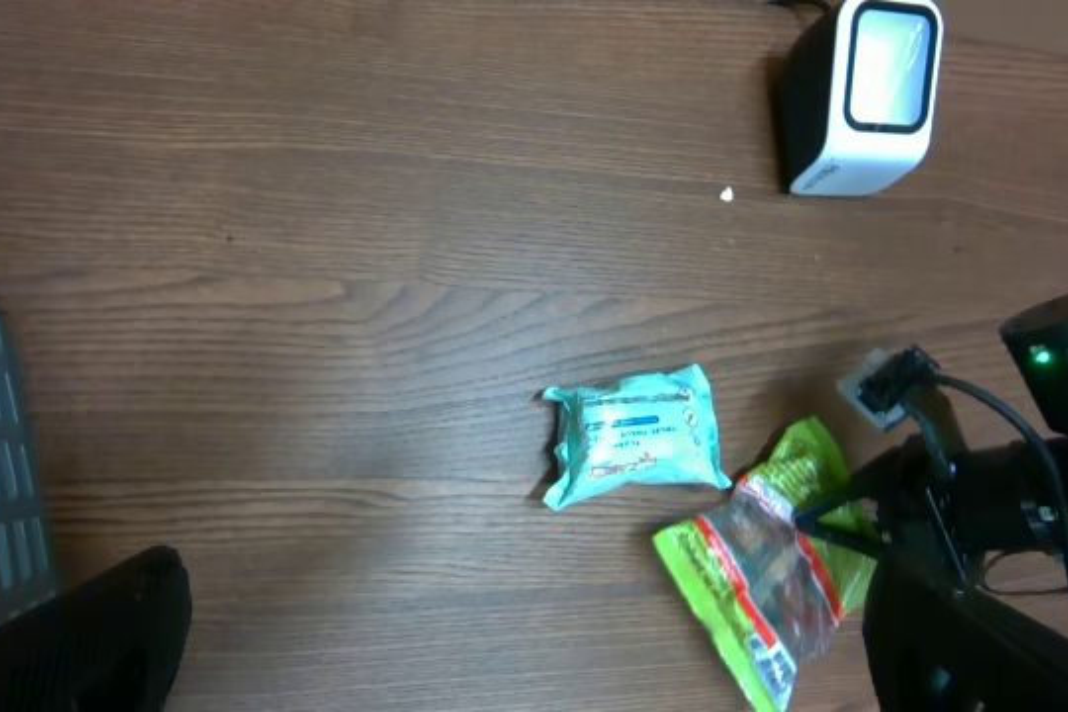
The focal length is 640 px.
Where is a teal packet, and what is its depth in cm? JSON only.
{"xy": [639, 436], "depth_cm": 39.2}
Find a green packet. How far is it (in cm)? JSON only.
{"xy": [772, 584], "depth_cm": 41.8}
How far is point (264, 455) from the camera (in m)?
0.382
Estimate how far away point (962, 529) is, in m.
0.354
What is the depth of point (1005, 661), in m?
0.069
